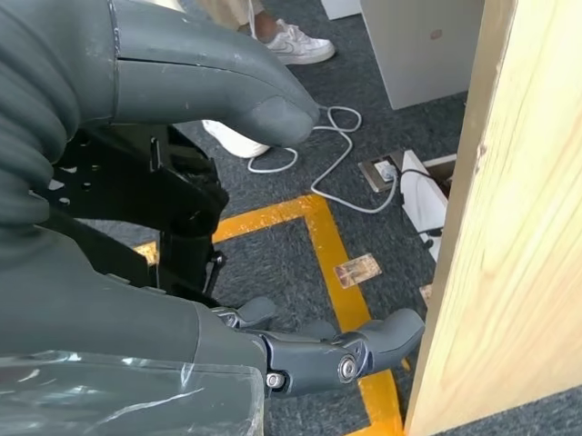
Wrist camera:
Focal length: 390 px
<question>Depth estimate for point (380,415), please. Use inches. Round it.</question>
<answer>~27 inches</answer>
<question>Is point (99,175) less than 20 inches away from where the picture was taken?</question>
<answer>yes</answer>
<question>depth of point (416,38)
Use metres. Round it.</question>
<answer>~1.13 metres</answer>
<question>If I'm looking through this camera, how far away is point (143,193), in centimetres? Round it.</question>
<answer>~40 centimetres</answer>
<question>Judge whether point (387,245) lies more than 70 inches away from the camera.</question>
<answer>no</answer>
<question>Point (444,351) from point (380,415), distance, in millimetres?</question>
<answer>~424 millimetres</answer>
